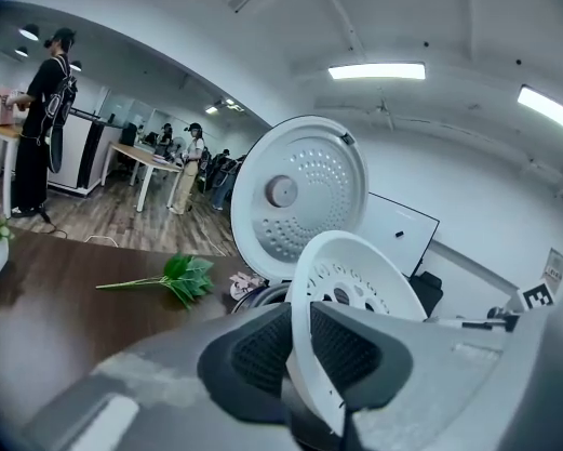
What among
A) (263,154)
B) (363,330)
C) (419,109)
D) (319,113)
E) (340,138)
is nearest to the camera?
(363,330)

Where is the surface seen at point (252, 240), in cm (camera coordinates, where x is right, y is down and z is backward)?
(-3.8, 2.0, -21.0)

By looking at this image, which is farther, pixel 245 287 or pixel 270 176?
pixel 245 287

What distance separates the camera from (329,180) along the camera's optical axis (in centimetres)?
25.1

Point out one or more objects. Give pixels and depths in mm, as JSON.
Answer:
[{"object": "steamer tray", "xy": [352, 286], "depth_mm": 171}]

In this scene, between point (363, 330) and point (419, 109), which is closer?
point (363, 330)

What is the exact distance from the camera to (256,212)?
0.674 ft

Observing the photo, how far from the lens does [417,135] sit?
218.2 centimetres

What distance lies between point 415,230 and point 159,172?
524.5 cm

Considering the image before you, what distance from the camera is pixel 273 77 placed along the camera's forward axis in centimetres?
215.1

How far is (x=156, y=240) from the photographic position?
1620mm

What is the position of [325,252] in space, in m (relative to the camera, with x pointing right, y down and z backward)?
(0.045, 0.028, -0.163)

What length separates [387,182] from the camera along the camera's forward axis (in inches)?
98.08

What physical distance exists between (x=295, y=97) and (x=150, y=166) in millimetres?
2681

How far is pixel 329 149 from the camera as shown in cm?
23.0

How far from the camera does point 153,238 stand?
5.321 ft

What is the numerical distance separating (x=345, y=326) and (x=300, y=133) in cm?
21.1

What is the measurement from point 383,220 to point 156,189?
4.178 m
